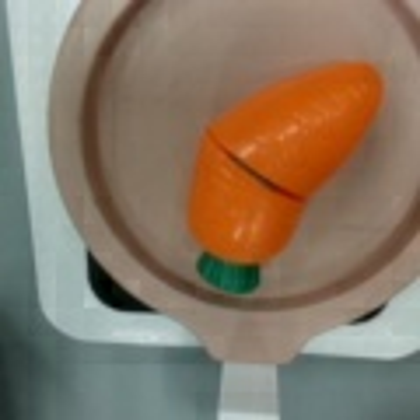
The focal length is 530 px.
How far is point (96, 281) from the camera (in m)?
0.209
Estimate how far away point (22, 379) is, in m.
0.262
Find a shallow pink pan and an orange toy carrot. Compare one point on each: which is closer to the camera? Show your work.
Shallow pink pan: pixel (131, 96), depth ~ 16.8 cm
Orange toy carrot: pixel (281, 162), depth ~ 13.6 cm
Comparison: 13.6 < 16.8
Closer: orange toy carrot
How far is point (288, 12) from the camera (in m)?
0.157
